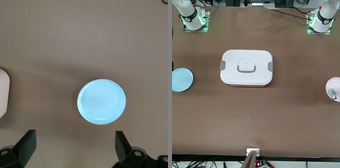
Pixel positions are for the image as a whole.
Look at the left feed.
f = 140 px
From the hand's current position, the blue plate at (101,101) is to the right.
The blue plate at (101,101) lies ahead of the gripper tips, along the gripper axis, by 36.2 cm.
